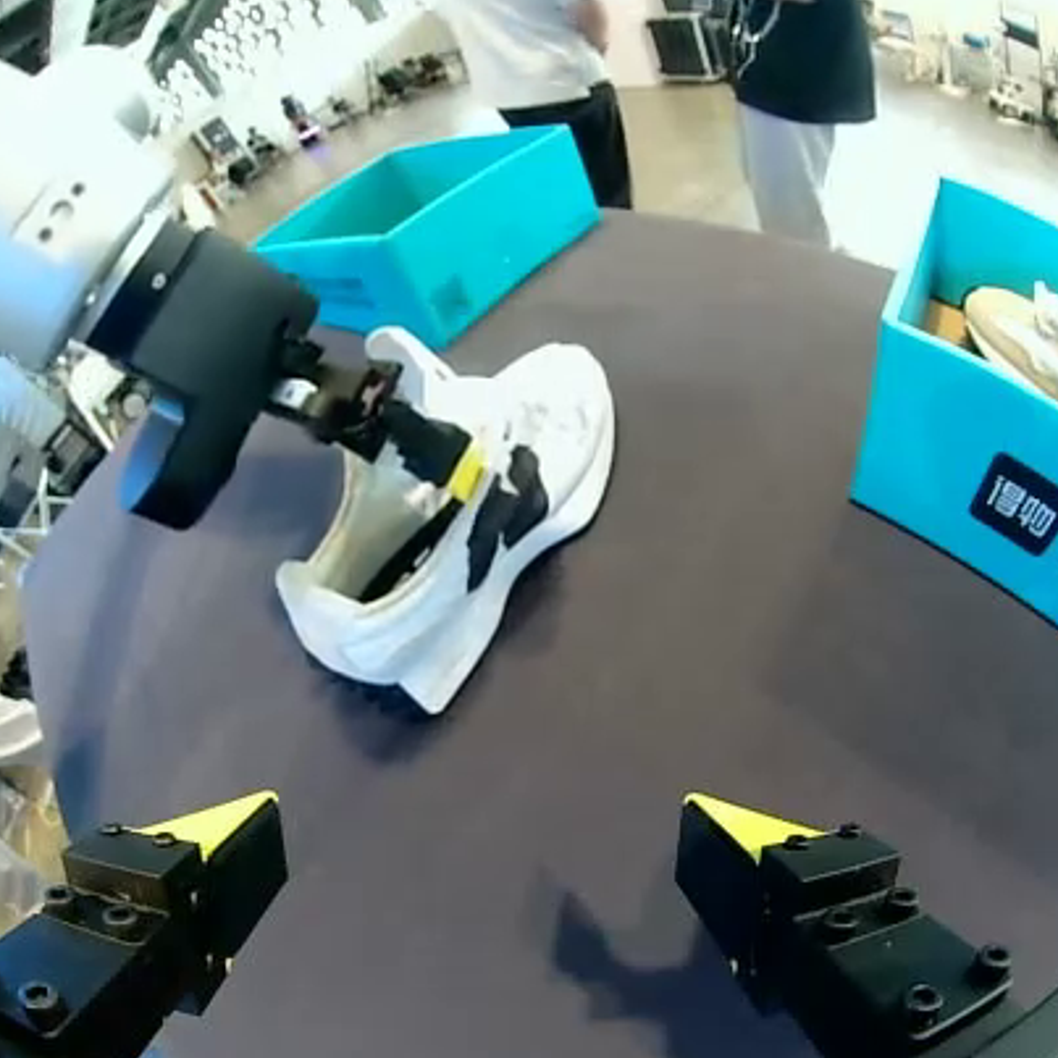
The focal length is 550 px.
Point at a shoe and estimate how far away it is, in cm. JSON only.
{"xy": [397, 602], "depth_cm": 28.4}
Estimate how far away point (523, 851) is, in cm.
28.0
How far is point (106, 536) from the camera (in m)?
0.645
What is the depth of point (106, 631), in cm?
53.3
